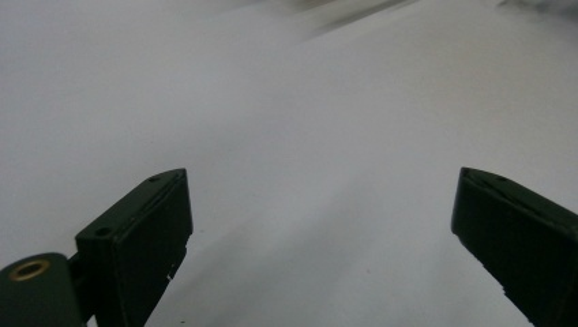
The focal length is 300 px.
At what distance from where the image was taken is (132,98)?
170mm

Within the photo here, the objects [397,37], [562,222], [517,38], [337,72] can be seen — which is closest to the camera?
[562,222]

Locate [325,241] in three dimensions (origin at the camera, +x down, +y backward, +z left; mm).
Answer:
(35, -131, -16)

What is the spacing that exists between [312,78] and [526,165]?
140mm

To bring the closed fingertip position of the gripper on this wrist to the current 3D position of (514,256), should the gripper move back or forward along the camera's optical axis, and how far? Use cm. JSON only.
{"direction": "back", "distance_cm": 4.2}

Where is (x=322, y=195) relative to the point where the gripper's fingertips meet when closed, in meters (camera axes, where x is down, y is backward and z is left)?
(0.008, -0.032, -0.007)

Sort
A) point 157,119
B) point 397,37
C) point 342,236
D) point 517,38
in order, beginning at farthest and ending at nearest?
point 517,38 → point 397,37 → point 157,119 → point 342,236

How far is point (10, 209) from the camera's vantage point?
0.12 m

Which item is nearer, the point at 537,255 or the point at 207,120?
the point at 537,255

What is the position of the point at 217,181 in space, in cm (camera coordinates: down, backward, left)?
(0.9, -14.3, 3.5)

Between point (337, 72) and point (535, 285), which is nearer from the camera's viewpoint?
point (535, 285)

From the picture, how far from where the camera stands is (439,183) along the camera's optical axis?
158 mm

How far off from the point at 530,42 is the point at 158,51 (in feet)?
1.04

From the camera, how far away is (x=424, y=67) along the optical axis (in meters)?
0.22

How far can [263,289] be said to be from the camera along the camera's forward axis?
0.12m

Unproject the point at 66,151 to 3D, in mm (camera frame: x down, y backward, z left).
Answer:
(-6, -144, 109)

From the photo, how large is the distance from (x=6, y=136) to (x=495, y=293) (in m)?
0.24

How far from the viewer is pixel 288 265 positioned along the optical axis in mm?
123

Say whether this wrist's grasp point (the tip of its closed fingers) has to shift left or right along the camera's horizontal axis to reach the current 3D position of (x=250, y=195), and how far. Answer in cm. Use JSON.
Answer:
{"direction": "left", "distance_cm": 2.8}

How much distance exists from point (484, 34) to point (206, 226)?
293mm

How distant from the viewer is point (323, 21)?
0.25 meters

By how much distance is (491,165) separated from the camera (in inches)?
6.70

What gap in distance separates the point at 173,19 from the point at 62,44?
2.98 inches

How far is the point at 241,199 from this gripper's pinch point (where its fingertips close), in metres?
0.04

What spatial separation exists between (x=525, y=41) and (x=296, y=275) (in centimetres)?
30.1

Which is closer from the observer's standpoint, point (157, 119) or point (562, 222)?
point (562, 222)

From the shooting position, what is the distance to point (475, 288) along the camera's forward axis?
126mm
